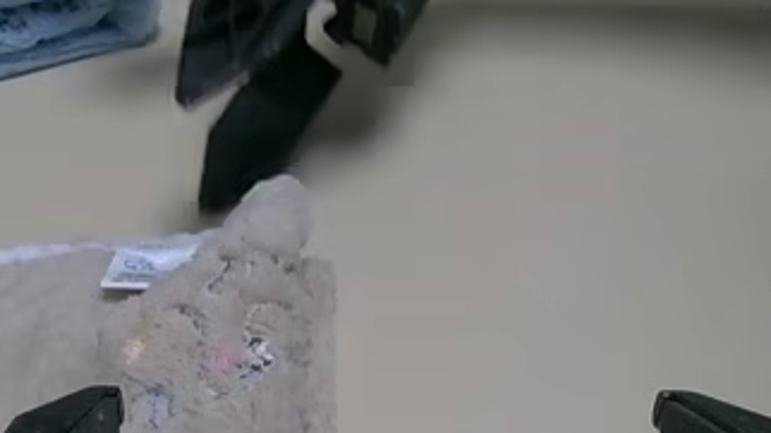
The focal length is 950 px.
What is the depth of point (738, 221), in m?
0.296
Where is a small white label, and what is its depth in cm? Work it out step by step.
Pixel: (137, 266)
Endpoints: (109, 272), (187, 260)
Apparent size = sqrt((187 - 109)^2 + (272 - 260)^2) = 79 px
Physical size ≈ 2.4 cm
Distance = focal length * physical size / apparent size = 950 * 2.4 / 79 = 28.9 cm
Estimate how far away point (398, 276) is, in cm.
29.8
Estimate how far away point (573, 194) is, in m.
0.319
